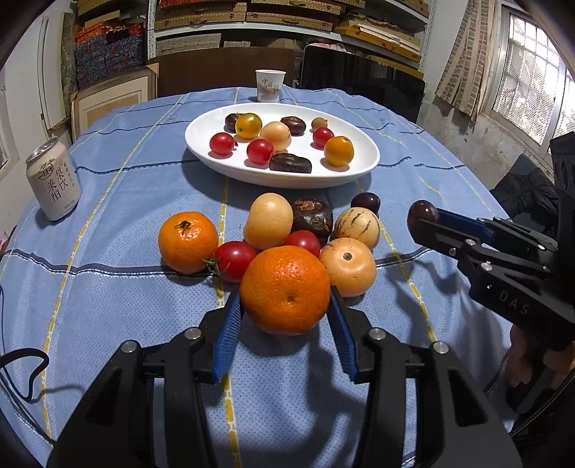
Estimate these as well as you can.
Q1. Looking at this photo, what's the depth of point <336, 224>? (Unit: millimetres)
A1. ~179 mm.

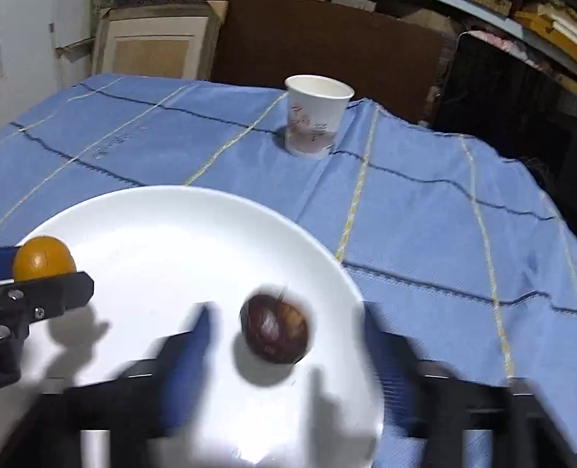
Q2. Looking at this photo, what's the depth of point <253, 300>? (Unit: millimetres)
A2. ~154 mm.

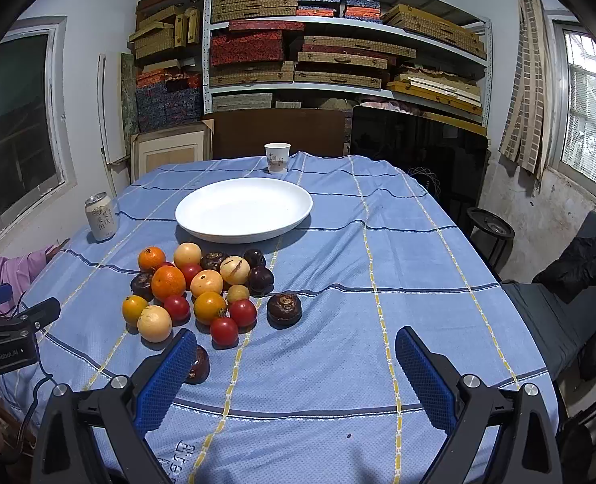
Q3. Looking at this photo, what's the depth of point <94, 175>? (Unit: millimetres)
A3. ~1141 mm.

